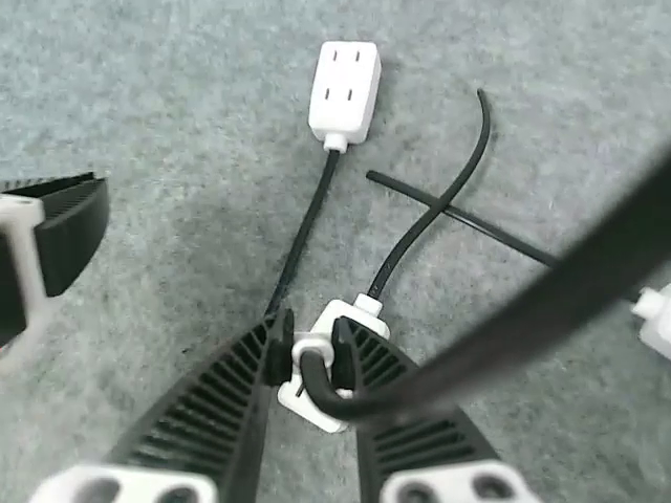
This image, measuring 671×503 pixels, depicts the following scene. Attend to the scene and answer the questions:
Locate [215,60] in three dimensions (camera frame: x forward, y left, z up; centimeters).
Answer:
(28.7, 6.9, 11.2)

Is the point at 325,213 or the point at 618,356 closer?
the point at 618,356

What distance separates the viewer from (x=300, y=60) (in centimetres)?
27.4

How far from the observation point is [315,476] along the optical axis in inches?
8.08

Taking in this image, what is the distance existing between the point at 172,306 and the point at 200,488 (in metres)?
0.18

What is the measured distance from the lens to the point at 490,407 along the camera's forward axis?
0.657 ft

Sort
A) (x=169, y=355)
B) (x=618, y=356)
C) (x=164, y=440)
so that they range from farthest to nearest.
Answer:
(x=169, y=355)
(x=618, y=356)
(x=164, y=440)

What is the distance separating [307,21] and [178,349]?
0.652ft

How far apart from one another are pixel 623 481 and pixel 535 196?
122 mm

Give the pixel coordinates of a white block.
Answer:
(333,311)

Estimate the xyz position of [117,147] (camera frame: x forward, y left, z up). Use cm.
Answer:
(28.4, 12.6, 5.9)

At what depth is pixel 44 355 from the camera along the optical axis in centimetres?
24.9

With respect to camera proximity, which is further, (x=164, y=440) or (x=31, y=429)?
(x=31, y=429)

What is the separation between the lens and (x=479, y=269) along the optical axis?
0.714ft

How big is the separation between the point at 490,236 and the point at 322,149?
0.316ft

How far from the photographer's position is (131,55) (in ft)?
0.99

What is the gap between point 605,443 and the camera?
0.616ft

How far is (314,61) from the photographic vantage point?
272 millimetres
